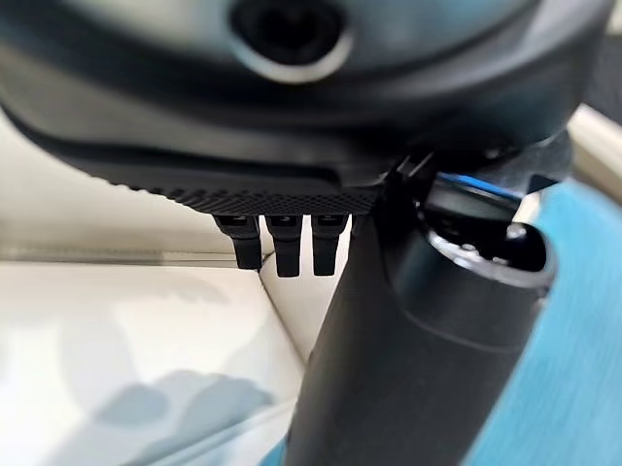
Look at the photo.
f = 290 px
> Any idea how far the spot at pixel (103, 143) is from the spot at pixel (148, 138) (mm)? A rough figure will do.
9 millimetres
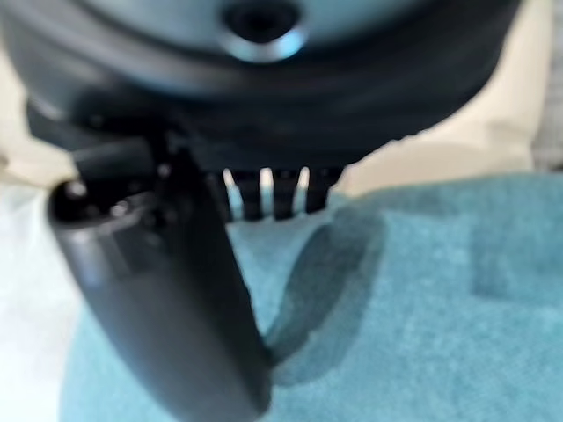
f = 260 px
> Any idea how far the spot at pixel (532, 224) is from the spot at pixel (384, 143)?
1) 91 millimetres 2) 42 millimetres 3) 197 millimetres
1
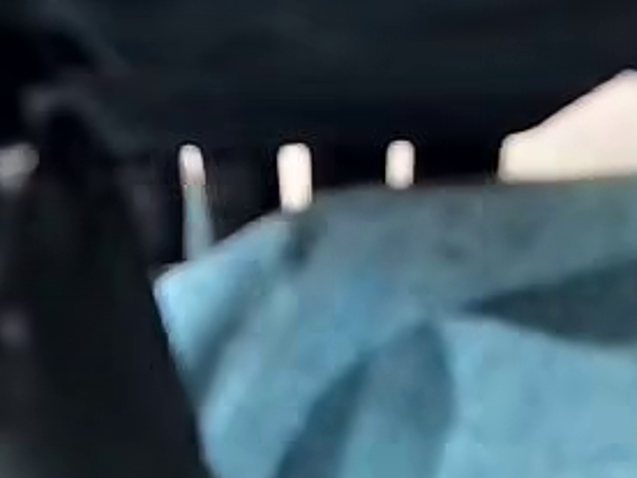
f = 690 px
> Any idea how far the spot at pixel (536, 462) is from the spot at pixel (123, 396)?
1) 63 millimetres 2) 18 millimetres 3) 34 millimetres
1
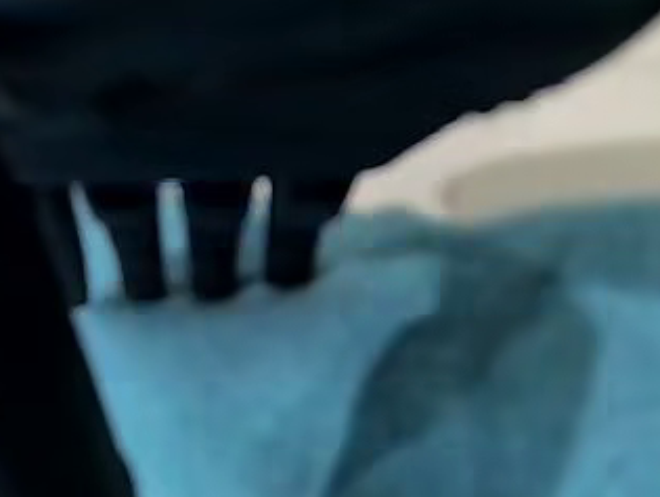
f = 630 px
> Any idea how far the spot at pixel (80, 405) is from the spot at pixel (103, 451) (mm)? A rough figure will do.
7 millimetres
